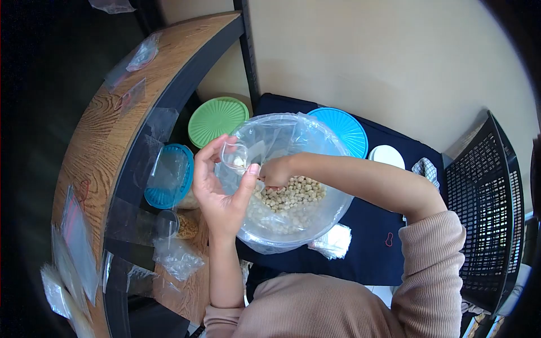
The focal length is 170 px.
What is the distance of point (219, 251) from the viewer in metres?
0.206

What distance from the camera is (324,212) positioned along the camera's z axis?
324mm

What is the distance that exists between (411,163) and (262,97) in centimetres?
54.5

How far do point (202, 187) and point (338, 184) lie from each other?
16.8 centimetres

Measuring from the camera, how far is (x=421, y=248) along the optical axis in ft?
0.452

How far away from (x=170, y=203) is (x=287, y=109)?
46.7 cm

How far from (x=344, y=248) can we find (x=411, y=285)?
24.8 centimetres

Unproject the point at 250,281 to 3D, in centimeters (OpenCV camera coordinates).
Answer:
(-8.7, 31.2, 45.1)

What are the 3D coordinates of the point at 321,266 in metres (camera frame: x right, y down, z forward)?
(0.100, 0.215, 0.374)

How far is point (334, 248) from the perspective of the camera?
1.209ft

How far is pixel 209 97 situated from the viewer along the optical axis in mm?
657

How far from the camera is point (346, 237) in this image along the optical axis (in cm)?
38.2

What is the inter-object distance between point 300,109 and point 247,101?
21.5 centimetres

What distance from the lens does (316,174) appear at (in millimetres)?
238

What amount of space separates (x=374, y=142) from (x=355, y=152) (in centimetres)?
8.4

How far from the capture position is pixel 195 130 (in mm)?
511

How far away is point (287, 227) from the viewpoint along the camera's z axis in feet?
1.060

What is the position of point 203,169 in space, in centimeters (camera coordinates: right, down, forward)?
(-8.0, -0.8, 17.0)
